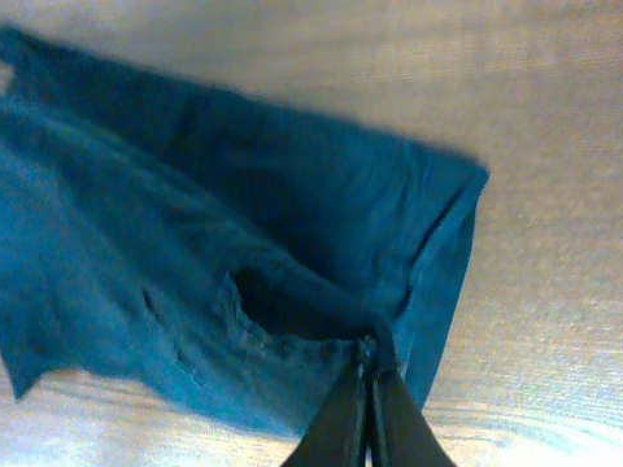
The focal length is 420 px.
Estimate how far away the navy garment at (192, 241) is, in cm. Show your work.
True size ≈ 25.9 cm
Edge pixels: (152, 387), (234, 92)
Size in the image = √((234 − 152)² + (387 − 92)²) = 306 px
Depth = focal length × true size ÷ size in the image = 420 × 25.9 ÷ 306 = 35.5 cm
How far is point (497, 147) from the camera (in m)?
0.322
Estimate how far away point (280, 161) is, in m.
0.351
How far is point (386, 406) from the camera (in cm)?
7.1
